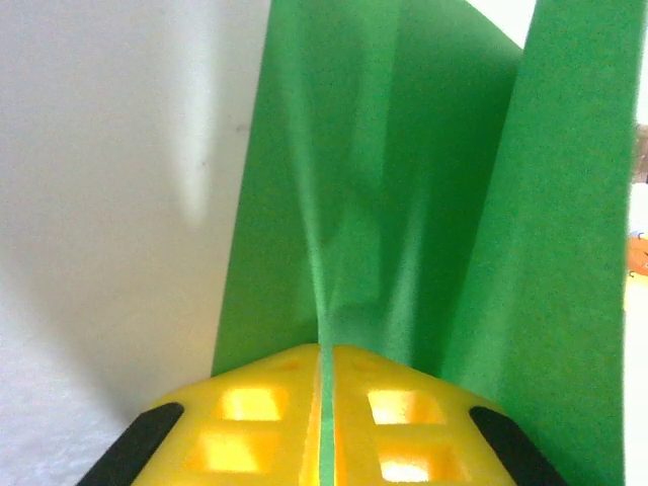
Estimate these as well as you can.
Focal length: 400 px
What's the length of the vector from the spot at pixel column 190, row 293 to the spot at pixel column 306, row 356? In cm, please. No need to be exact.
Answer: About 3 cm
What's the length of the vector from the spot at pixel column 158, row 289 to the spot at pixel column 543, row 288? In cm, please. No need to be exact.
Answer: About 6 cm
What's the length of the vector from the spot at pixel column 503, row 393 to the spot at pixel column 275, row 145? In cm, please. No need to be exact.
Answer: About 6 cm
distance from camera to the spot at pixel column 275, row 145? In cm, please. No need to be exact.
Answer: About 6 cm
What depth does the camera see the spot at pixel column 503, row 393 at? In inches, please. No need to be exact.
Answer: About 3 in
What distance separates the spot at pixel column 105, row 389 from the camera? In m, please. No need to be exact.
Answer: About 0.06 m
